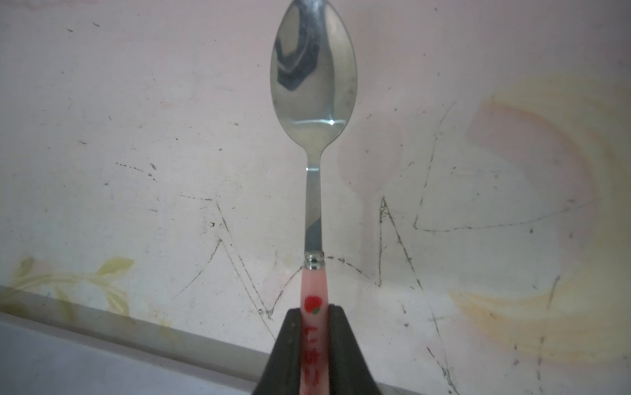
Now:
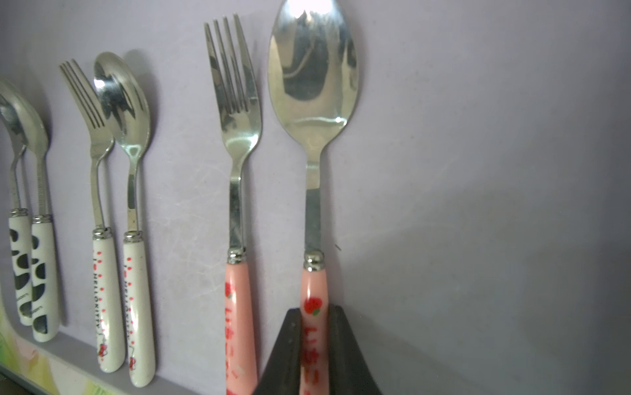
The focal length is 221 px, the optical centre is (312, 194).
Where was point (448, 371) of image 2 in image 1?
out of view
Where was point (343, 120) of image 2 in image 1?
moved
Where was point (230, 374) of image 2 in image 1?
out of view
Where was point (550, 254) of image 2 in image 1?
out of view
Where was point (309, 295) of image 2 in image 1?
moved
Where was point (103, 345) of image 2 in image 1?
out of view
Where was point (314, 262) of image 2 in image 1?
moved
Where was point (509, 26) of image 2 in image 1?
out of view
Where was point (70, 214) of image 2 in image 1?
out of view
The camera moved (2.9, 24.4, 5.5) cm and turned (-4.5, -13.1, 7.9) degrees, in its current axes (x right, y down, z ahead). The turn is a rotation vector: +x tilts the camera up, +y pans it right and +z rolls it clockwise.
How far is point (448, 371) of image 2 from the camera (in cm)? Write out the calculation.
Match in image 1: out of view, so can't triangulate
Depth: about 8.3 cm
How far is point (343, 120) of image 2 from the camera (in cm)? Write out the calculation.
Match in image 1: it moved, so can't triangulate
Depth: about 8.9 cm
